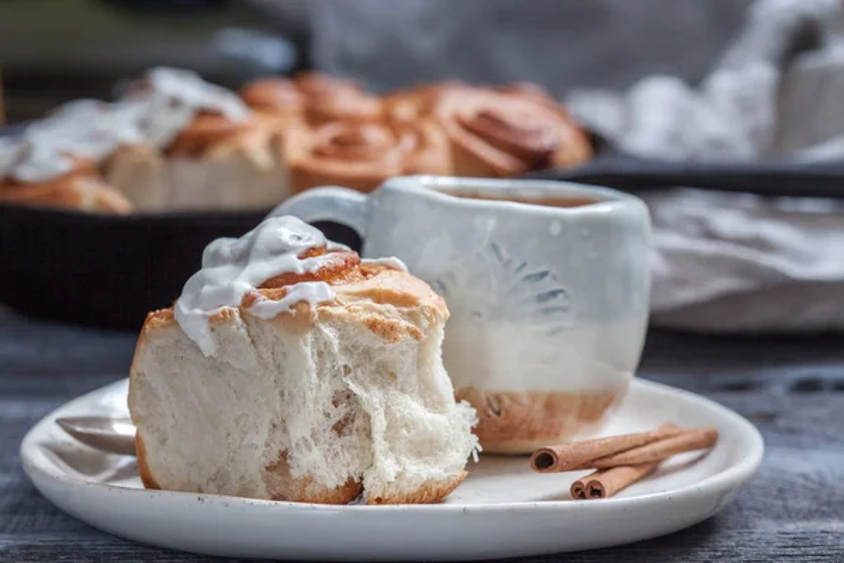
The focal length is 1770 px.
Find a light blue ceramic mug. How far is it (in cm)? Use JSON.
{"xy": [516, 292], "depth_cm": 54.1}
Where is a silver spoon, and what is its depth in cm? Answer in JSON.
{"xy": [101, 432], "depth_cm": 54.7}
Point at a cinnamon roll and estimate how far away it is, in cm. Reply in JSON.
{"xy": [298, 377], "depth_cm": 47.8}
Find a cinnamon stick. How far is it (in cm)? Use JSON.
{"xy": [594, 449], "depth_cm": 52.7}
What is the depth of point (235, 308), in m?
0.480
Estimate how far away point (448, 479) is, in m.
0.496
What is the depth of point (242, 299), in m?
0.480
